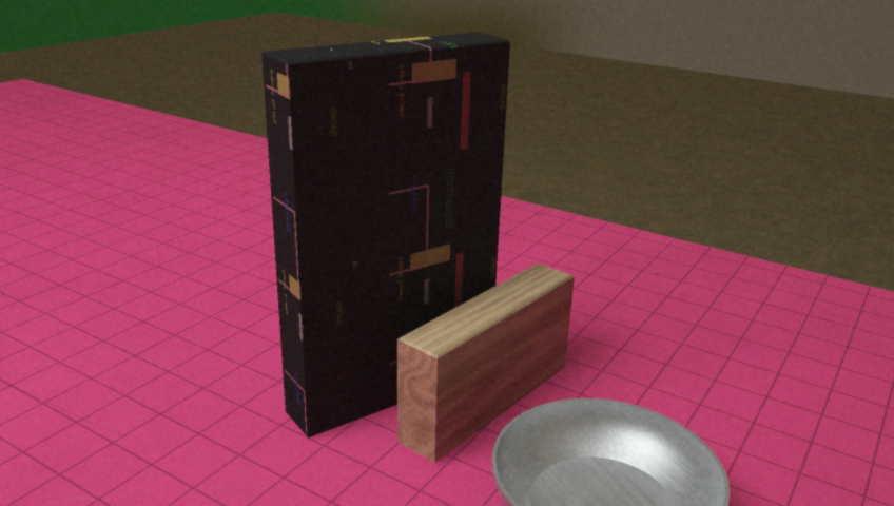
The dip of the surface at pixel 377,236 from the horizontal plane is 90 degrees.
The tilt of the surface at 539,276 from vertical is 90 degrees.
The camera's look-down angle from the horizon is 25 degrees.
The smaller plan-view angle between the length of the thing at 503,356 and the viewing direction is 40 degrees.
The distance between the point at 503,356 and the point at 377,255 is 6.7 cm.
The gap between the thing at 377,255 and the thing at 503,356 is 0.5 cm.
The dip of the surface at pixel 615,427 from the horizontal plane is 51 degrees.
